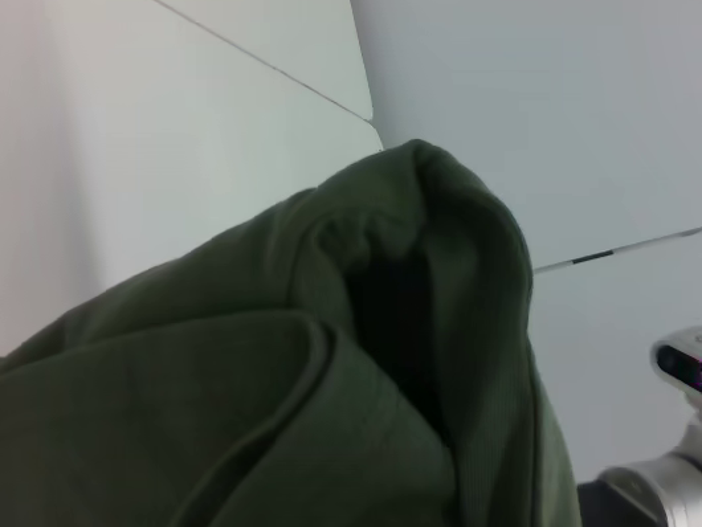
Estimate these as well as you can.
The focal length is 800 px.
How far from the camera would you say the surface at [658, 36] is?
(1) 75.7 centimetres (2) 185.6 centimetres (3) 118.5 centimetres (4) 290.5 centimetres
(1)
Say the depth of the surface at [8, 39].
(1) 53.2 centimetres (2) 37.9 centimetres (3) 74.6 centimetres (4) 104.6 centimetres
(2)
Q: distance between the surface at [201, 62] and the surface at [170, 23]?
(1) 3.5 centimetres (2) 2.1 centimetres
(1)
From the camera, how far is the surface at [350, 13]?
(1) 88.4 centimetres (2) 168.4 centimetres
(1)
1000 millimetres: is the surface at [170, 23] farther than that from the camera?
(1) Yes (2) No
(2)
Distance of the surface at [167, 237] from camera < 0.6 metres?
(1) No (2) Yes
(2)
